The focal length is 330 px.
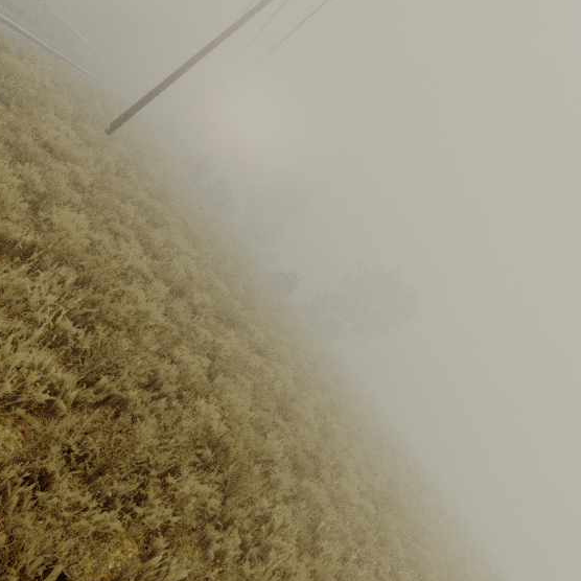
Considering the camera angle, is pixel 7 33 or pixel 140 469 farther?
pixel 7 33

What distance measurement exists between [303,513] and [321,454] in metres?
2.54

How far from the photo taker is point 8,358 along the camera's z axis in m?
2.60

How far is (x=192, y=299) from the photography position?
8421mm

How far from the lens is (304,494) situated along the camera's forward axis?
225 inches

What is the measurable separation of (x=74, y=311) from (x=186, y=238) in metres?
9.05

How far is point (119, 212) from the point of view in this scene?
8.47 meters

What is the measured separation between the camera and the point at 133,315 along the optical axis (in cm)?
535

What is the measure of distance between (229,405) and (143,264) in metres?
3.50

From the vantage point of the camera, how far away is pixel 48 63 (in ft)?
50.8

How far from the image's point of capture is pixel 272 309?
1969cm

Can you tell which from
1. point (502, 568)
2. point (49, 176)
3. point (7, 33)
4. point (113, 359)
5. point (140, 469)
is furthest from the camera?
point (502, 568)

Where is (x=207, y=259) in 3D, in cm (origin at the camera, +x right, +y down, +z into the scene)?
(-307, -112, 1267)

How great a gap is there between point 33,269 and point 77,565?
3.49 m

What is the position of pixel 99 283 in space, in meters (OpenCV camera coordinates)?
(-2.73, -0.09, 4.94)

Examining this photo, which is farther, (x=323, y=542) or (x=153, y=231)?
(x=153, y=231)

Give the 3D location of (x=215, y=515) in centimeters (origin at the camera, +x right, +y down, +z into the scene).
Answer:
(-89, 270, 392)

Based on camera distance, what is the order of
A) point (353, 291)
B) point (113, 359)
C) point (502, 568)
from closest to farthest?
point (113, 359), point (502, 568), point (353, 291)

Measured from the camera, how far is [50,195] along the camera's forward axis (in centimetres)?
579

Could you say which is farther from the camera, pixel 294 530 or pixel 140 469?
pixel 294 530

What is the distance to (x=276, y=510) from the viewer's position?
478 centimetres

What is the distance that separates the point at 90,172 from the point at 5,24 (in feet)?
35.8
